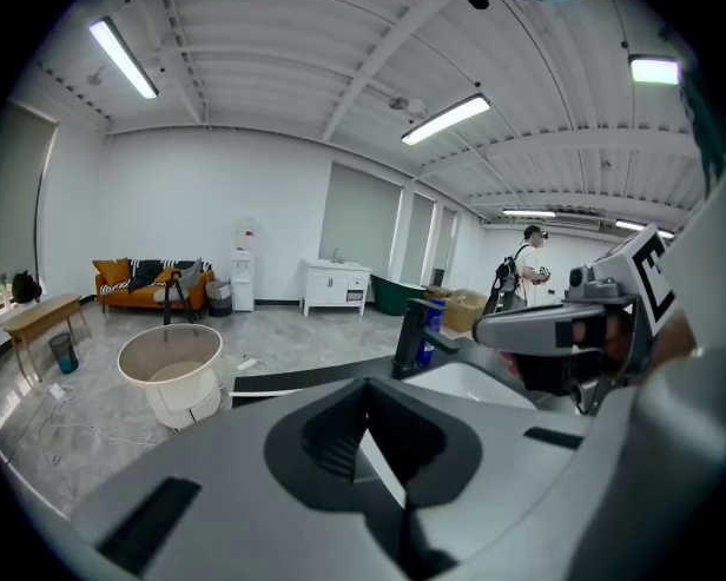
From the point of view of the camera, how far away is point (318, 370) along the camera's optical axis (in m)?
0.371

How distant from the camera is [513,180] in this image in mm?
2308

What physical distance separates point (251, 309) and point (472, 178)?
14.552 feet

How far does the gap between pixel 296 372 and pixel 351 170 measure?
3287 mm

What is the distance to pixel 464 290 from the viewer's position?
295.3cm

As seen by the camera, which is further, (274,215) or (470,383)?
(274,215)

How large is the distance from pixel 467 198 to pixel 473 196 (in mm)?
176

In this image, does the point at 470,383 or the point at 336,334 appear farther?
the point at 336,334

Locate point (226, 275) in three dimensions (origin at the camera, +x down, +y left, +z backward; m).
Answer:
(-0.227, 1.952, -2.189)

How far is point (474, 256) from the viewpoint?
15.572 ft

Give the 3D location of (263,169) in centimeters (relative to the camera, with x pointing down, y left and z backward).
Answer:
(-174.0, 141.9, -206.2)

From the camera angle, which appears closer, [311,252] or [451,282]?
[311,252]

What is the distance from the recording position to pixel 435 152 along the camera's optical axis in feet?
7.635

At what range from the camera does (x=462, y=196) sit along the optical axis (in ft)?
12.000

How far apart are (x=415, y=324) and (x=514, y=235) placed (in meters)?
5.768

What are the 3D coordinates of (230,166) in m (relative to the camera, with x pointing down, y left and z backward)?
(-1.728, 1.838, -1.838)

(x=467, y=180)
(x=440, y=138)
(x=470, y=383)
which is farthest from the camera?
(x=467, y=180)

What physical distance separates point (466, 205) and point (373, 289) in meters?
3.240

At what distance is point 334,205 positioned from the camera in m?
2.767

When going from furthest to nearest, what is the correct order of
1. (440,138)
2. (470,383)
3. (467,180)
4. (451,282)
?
(451,282) → (467,180) → (440,138) → (470,383)

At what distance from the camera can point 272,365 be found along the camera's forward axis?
1.338 meters

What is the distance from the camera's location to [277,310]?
2.440m

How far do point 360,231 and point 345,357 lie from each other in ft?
7.353
